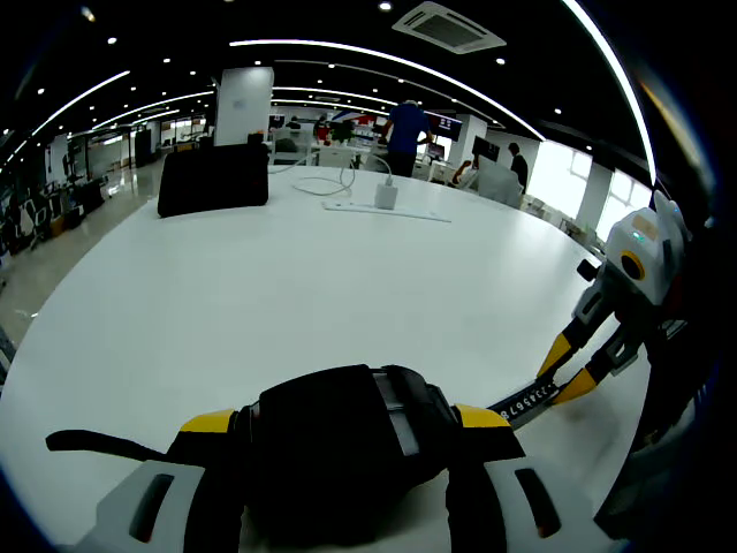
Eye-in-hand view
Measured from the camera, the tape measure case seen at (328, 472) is 52 millimeters away.
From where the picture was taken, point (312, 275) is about 258 millimeters away.
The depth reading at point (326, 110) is 5033 millimeters.
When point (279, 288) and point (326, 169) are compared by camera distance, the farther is point (326, 169).
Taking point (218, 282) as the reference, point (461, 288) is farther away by 67 millimeters.
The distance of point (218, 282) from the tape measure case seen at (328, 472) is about 223 millimeters.
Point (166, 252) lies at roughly 251 millimeters from the camera.
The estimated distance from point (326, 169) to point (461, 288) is 783 millimeters.
